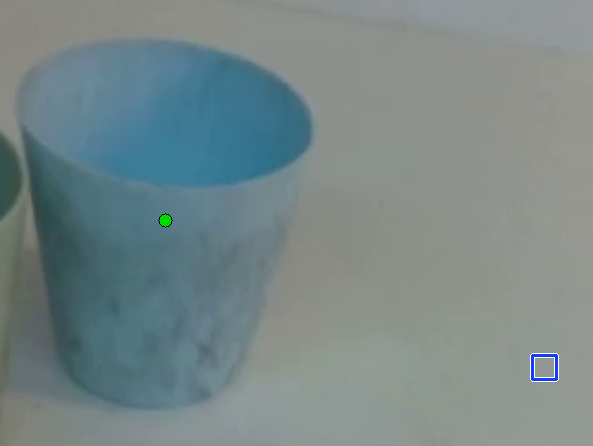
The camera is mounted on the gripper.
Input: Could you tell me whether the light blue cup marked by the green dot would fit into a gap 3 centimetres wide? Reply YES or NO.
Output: NO.
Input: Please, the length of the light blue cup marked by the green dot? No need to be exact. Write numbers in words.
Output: Eleven centimetres.
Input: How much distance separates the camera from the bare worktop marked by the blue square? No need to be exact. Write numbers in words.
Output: Forty centimetres.
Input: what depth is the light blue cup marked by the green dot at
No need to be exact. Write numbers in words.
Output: Twenty-nine centimetres.
